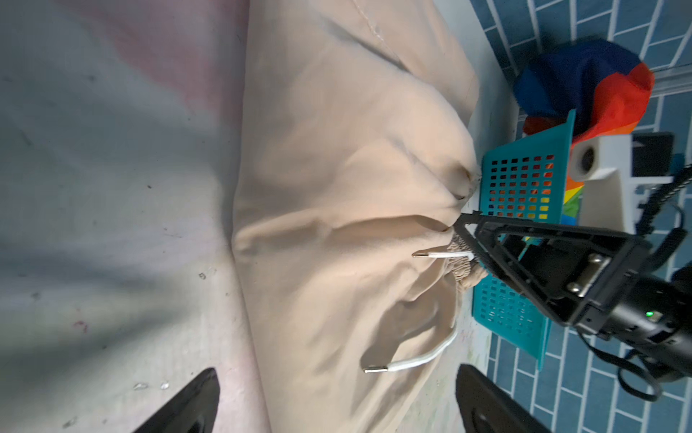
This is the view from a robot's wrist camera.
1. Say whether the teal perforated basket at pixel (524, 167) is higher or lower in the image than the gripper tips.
Higher.
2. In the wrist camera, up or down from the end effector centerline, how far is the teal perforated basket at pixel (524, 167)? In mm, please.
10 millimetres up.
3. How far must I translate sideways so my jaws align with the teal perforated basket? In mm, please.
282 millimetres right.
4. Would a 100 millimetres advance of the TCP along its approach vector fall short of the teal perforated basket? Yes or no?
Yes.
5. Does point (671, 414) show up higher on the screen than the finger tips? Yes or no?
No.
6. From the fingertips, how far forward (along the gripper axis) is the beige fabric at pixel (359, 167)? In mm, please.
66 millimetres.
